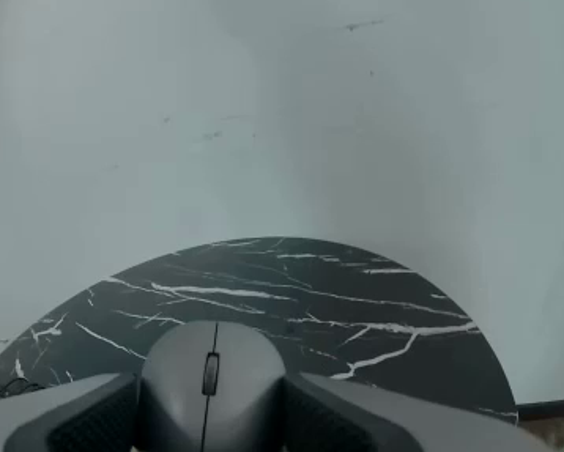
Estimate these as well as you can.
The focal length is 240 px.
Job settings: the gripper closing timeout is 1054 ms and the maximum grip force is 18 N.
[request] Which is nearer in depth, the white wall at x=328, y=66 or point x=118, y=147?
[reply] the white wall at x=328, y=66
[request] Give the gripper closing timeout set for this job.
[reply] 1054 ms
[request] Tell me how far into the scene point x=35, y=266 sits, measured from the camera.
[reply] 0.920 m
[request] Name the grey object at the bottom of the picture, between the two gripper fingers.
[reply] a computer mouse
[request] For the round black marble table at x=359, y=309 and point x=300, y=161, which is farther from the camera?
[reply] point x=300, y=161
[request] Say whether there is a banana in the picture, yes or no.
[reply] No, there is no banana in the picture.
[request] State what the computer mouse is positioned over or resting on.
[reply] the dark marble-patterned round surface
